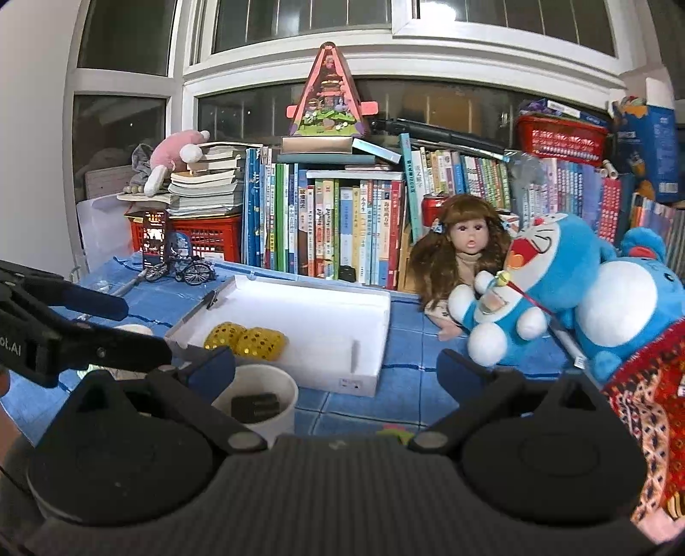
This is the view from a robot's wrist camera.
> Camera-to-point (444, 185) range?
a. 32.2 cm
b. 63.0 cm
b. 63.0 cm
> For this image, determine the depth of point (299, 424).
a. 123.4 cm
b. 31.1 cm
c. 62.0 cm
b. 31.1 cm
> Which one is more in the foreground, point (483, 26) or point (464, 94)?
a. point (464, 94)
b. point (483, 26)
b. point (483, 26)
